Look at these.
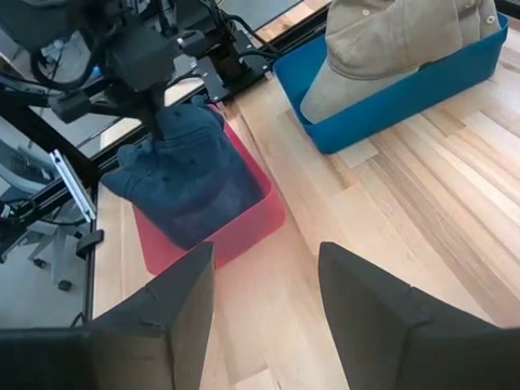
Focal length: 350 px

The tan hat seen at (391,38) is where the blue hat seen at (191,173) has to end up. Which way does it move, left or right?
Right
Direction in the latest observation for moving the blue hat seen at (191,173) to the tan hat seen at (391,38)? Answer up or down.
Up
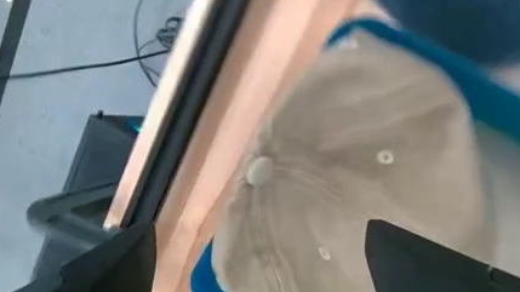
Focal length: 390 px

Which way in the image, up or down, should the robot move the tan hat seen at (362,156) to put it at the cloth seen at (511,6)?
Up
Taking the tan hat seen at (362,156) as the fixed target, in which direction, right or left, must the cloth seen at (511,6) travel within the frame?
Left
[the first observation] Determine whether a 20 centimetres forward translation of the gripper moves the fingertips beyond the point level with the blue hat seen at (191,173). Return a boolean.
False
